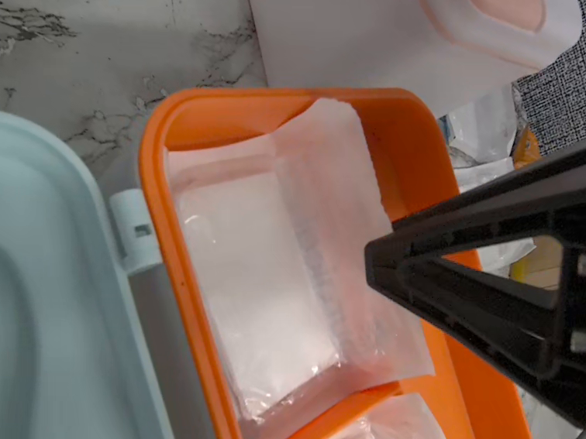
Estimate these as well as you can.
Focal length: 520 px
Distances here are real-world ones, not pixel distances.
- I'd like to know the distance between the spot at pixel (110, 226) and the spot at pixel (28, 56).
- 0.164 m
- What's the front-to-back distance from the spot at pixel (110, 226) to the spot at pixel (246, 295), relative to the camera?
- 0.041 m
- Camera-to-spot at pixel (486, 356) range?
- 0.140 m
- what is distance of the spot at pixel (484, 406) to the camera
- 0.238 m
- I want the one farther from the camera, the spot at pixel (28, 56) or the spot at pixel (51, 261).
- The spot at pixel (28, 56)
